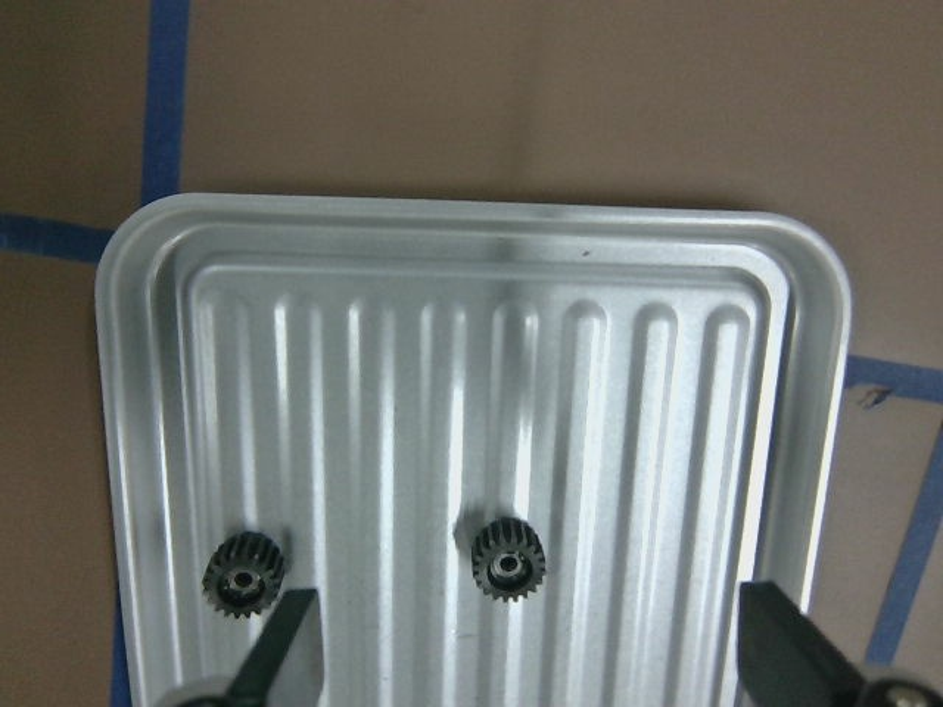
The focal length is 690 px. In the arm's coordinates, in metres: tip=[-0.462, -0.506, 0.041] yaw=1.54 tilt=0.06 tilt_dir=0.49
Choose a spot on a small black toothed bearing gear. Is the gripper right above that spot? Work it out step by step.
Small black toothed bearing gear: at (509, 563)
Going straight down, the gripper lands at: (512, 537)
Error right in the picture ~ -0.001 m
Error up in the picture ~ -0.010 m
Picture right, in the arm's axes = (cos(yaw), sin(yaw)) = (cos(1.54), sin(1.54)) = (0.031, 1.000)
Picture up, in the arm's axes = (-sin(yaw), cos(yaw)) = (-1.000, 0.031)
Move = error right * picture right + error up * picture up = -0.001 * (0.031, 1.000) + (-0.010) * (-1.000, 0.031) = (0.010, -0.001) m
New position = tip + move = (-0.462, -0.506) + (0.010, -0.001) = (-0.452, -0.507) m
Distance to move = sqrt(0.010**2 + (-0.001)**2) = 0.010 m
Lined up (within 0.02 m)? 0.010 < 0.02, so yes
